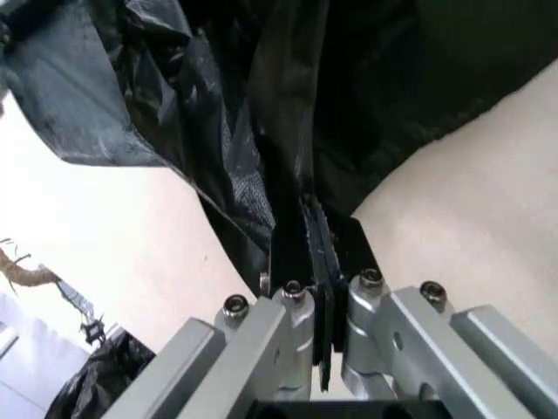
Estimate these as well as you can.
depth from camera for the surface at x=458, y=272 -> Roughly 31.9 cm.
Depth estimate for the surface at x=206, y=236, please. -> It's about 38.9 cm away.
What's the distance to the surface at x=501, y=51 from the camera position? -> It's 20.4 cm away.
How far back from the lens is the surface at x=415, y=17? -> It's roughly 20.4 cm from the lens.
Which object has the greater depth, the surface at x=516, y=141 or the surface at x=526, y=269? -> The surface at x=526, y=269 is deeper.
